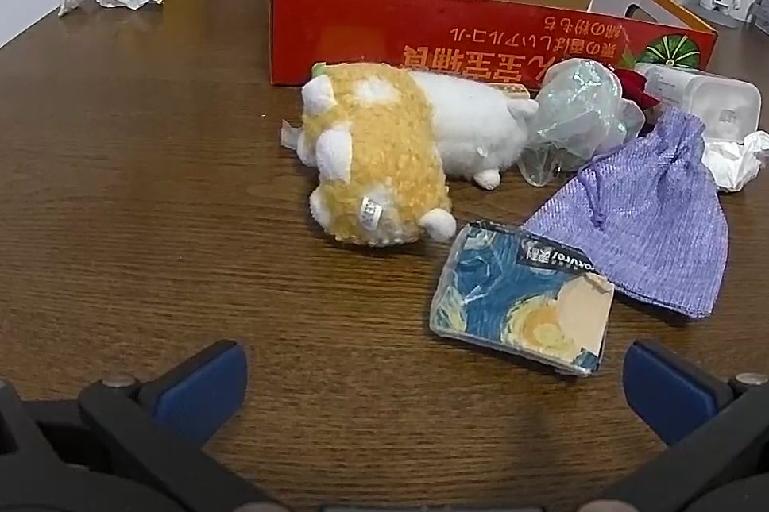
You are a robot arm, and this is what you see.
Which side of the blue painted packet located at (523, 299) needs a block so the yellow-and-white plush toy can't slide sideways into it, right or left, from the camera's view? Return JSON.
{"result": "left"}
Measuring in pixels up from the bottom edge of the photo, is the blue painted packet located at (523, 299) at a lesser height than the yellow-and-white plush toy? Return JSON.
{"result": "yes"}
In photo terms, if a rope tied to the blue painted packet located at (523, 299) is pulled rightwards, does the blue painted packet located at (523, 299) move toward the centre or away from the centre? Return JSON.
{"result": "away from the centre"}
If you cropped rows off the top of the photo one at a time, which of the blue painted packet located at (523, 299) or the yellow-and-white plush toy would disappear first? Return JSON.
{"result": "the yellow-and-white plush toy"}
